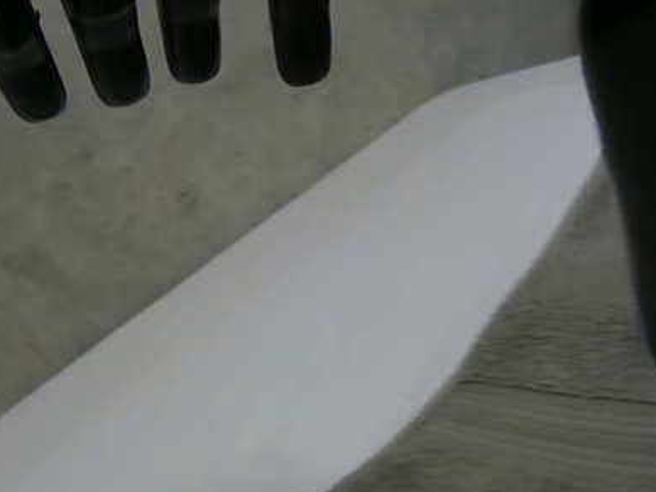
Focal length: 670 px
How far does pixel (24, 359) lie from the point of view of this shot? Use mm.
~628 mm
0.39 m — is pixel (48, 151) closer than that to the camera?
No
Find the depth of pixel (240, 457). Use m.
~0.411 m
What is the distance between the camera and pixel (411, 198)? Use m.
~0.693 m
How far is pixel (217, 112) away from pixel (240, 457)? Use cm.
~46.1 cm
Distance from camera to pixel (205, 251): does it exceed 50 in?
No
